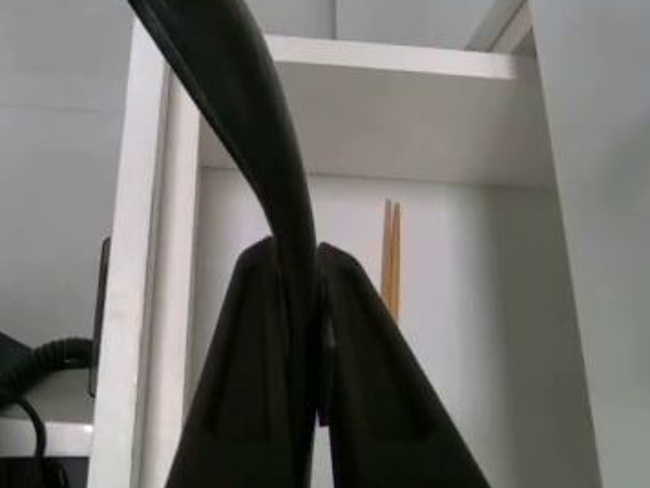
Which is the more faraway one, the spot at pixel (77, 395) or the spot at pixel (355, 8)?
The spot at pixel (355, 8).
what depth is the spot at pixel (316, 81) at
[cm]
Roughly 37.1 centimetres.
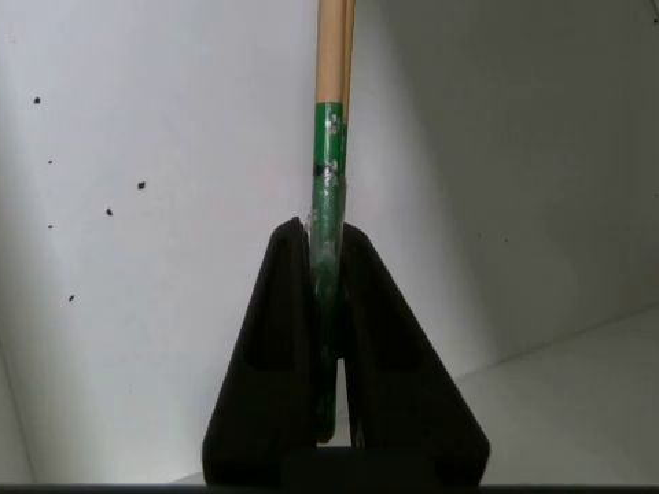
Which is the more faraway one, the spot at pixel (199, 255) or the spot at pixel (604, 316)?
The spot at pixel (604, 316).
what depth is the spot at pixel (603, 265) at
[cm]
Roughly 23.8 centimetres.
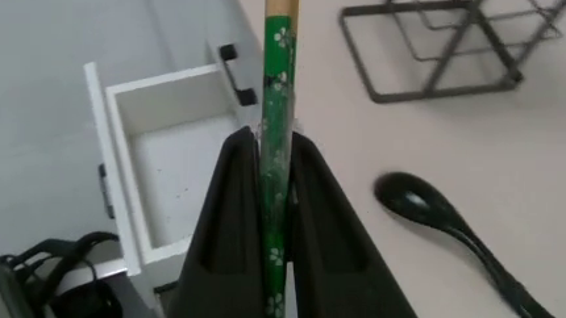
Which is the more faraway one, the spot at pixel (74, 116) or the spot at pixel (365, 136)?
The spot at pixel (74, 116).
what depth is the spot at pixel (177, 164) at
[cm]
Roughly 79.7 centimetres.
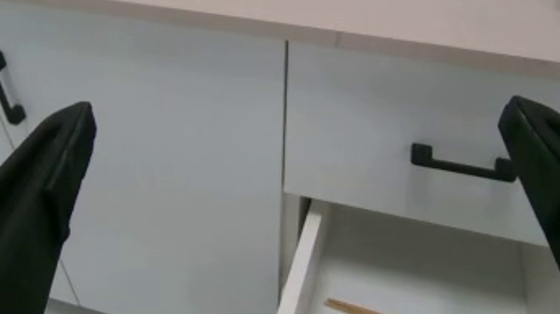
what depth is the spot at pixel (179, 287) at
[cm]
Roughly 84.1 centimetres.
